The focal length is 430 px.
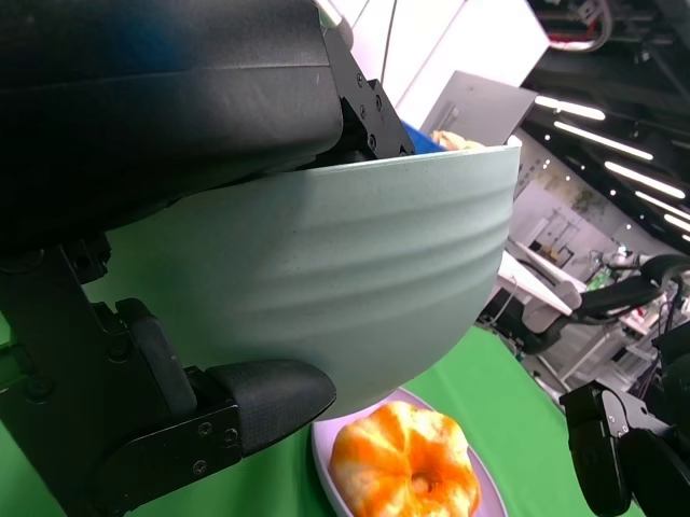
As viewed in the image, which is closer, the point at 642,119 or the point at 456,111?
the point at 456,111

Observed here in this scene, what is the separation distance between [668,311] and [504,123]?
1.71 meters

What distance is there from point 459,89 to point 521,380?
4.159 feet

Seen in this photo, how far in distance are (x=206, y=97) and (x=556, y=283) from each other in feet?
8.37

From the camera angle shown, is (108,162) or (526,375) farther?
(526,375)

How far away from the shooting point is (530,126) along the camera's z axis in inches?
220.86

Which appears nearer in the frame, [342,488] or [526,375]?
[342,488]

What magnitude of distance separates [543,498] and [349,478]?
30.4 cm

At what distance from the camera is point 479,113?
148.9cm

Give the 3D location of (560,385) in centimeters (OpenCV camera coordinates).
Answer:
(155.5, 93.8, 314.4)

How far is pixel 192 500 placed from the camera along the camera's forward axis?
0.833 feet

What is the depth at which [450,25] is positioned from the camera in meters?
2.01

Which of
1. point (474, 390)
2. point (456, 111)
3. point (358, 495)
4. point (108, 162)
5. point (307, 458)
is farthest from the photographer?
point (456, 111)

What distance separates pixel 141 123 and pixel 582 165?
6467 millimetres

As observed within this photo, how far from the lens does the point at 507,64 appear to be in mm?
2326

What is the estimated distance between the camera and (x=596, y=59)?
4.99 m

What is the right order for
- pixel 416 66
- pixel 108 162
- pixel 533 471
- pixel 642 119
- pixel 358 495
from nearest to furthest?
pixel 108 162 → pixel 358 495 → pixel 533 471 → pixel 416 66 → pixel 642 119

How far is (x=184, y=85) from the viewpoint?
0.06 m

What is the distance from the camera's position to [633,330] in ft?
8.11

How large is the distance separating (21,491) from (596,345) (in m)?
3.52

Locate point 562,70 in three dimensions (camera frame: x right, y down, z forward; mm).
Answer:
(2628, -2381, 5241)

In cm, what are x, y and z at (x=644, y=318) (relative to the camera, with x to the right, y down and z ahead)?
(168.4, 33.6, 241.2)

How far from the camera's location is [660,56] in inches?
164.96
